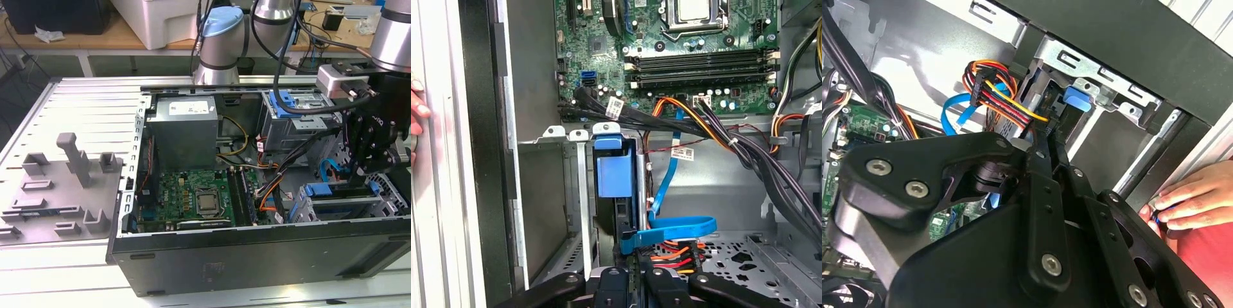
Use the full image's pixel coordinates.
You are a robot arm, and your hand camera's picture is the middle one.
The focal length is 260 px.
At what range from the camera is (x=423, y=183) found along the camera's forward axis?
0.36 meters

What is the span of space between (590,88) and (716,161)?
0.571ft

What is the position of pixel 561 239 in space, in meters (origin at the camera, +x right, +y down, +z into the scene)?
(-0.063, 0.096, 0.298)

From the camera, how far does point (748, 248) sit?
0.932ft

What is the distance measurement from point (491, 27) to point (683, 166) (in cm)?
24.6

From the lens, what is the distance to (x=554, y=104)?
11.30 inches

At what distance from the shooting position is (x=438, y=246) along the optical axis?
0.37 m

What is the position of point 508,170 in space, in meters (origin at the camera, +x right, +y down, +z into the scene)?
(-0.067, 0.008, 0.159)

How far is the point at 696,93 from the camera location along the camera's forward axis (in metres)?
0.28

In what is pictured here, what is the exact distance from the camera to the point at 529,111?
0.22 m

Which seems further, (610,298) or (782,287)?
(782,287)

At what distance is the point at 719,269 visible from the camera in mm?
246

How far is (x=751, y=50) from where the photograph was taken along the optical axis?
0.27 meters

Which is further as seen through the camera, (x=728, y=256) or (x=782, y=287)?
(x=728, y=256)

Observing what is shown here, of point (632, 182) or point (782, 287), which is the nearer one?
point (632, 182)

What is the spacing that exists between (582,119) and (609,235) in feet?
0.56

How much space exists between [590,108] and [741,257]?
22.2cm
